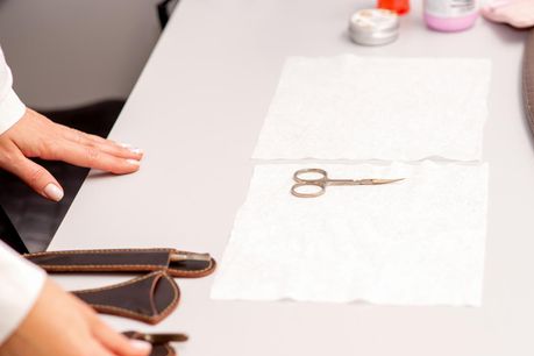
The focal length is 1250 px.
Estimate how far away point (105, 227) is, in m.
0.983
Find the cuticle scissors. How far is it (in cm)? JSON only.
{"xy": [322, 180], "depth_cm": 99.1}
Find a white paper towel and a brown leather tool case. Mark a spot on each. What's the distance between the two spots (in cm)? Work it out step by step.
White paper towel: at (361, 236), depth ≈ 93.6 cm
Brown leather tool case: at (136, 290), depth ≈ 89.9 cm
Difference across the image ≈ 16.7 cm
Depth difference = 93.6 - 89.9 = 3.7 cm
Distance = √(difference across the image² + depth difference²) = √(16.7² + 3.7²) = 17.1 cm
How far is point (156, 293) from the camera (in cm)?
89.9
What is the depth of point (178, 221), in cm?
97.9
